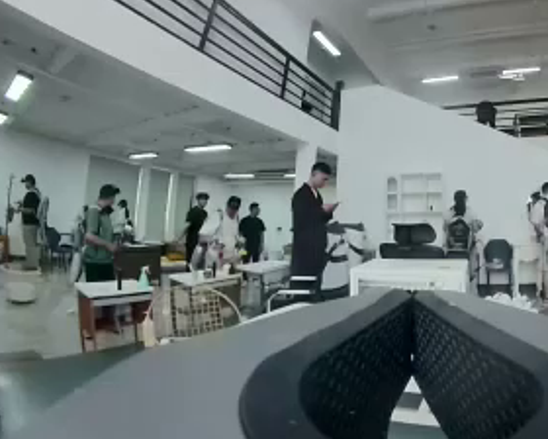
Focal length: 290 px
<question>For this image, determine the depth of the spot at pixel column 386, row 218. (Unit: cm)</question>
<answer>461.2 cm</answer>
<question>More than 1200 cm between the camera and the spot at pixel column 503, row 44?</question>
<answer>Nope</answer>
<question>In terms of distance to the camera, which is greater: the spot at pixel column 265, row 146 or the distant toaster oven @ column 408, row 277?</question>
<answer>The spot at pixel column 265, row 146</answer>
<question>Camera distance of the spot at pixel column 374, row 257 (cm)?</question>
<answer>461.9 cm</answer>
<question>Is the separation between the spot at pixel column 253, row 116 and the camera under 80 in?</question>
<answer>Nope</answer>
